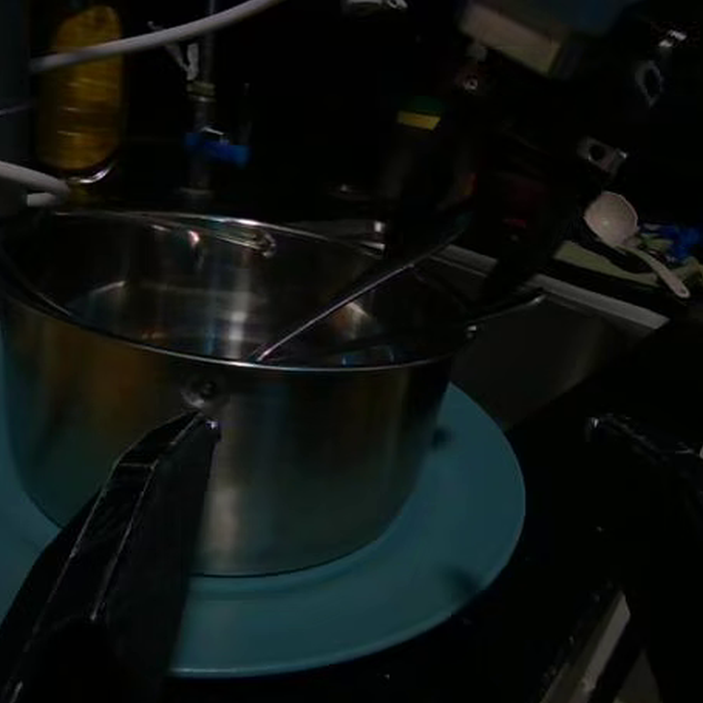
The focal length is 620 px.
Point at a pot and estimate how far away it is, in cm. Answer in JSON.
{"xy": [135, 317], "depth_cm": 24.0}
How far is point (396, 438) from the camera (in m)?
0.18
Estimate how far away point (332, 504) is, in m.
0.17
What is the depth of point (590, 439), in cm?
10.4
